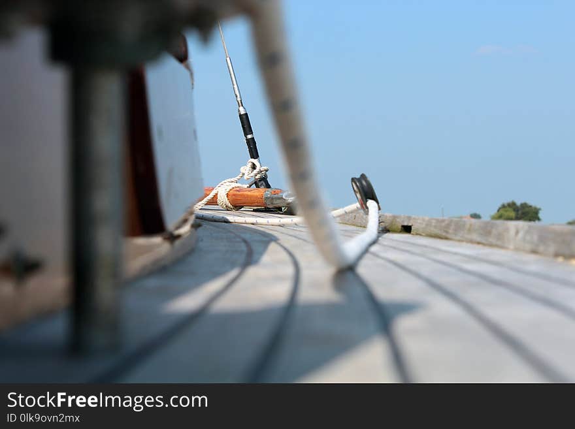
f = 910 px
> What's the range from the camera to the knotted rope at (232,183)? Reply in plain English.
The distance from the camera to the knotted rope at (232,183) is 9 feet.
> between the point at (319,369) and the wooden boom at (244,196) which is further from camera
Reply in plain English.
For the point at (319,369) versus the wooden boom at (244,196), the deeper object is the wooden boom at (244,196).
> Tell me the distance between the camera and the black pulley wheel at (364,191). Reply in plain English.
The distance between the lens and the black pulley wheel at (364,191) is 7 feet.
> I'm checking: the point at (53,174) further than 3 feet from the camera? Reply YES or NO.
YES
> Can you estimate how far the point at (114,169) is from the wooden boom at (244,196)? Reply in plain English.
Going straight from the wooden boom at (244,196) to the point at (114,169) covers 5 feet.
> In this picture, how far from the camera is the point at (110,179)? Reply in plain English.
In this image, the depth of the point at (110,179) is roughly 4 feet.
